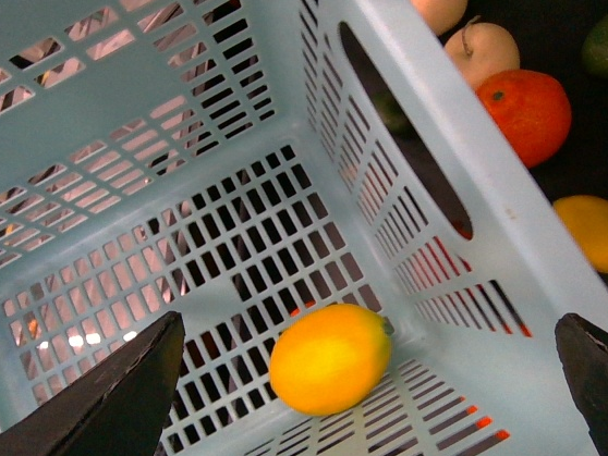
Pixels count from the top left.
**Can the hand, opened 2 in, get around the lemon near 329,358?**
No

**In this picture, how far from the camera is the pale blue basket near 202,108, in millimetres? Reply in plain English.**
Seen from the camera, the pale blue basket near 202,108 lies at a depth of 294 mm.

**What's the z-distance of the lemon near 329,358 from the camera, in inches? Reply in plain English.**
The z-distance from the camera to the lemon near 329,358 is 10.5 in.

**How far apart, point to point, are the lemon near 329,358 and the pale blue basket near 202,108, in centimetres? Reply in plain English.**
The Euclidean distance from the lemon near 329,358 to the pale blue basket near 202,108 measures 18.6 cm.

